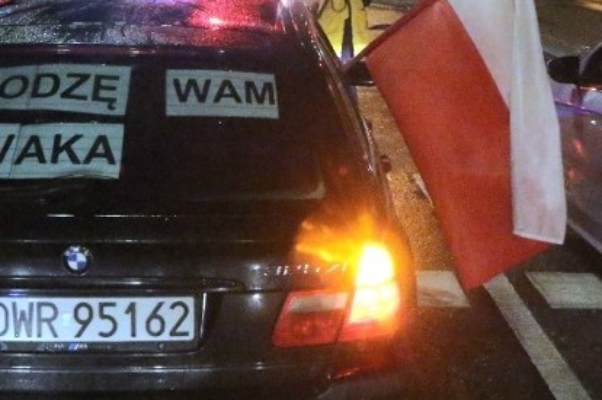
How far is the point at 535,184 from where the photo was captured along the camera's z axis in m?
4.07

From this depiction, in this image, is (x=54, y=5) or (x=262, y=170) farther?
(x=54, y=5)

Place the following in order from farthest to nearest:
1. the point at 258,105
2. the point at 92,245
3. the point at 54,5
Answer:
the point at 54,5 → the point at 258,105 → the point at 92,245

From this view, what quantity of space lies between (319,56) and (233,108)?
423 millimetres

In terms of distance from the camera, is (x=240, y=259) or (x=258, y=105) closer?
(x=240, y=259)

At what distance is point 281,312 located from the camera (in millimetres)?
3126

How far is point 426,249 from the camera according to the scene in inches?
279

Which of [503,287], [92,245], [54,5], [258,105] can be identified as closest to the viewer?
[92,245]

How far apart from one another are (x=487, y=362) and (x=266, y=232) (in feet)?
7.50

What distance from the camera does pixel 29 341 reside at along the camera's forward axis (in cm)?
308

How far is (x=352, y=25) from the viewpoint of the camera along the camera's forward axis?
11318 millimetres

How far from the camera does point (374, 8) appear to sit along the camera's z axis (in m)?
30.7

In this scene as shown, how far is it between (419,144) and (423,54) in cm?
32

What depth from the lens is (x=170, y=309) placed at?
3097 millimetres

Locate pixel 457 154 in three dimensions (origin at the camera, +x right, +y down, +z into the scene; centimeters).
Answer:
(54, -15, 420)

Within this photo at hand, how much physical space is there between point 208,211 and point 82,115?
0.57 metres

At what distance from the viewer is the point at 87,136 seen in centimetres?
349

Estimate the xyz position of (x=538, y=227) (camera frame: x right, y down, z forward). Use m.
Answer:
(0.80, 0.09, 4.10)

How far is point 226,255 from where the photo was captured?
3.09 meters

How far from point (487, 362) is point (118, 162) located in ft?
7.63

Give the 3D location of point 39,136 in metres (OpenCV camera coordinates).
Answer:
(-0.74, -0.18, 3.49)

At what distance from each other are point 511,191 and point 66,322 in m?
1.68

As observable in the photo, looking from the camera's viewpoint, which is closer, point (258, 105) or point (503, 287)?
point (258, 105)
